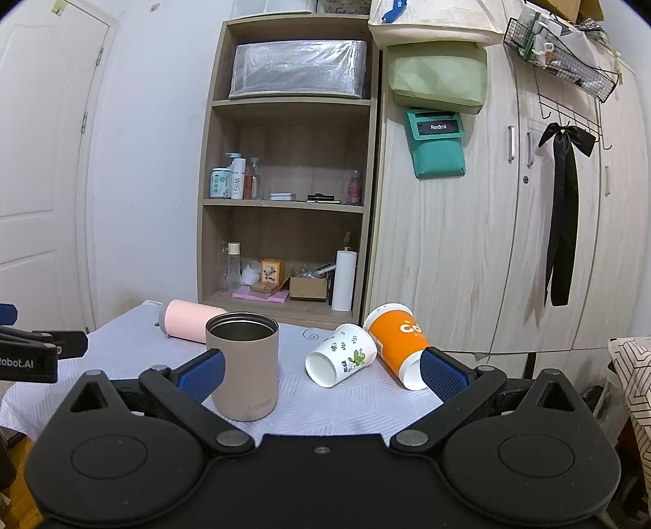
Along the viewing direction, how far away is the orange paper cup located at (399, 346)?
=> 39.7 cm
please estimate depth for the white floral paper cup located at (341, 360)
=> 36.6 cm
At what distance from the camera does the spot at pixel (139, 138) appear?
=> 108.6 cm
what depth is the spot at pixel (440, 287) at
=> 74.3 cm
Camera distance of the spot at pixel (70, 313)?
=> 109.1 cm
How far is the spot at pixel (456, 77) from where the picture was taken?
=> 51.6 cm
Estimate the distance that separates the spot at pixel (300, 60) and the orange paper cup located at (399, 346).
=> 76.1 cm
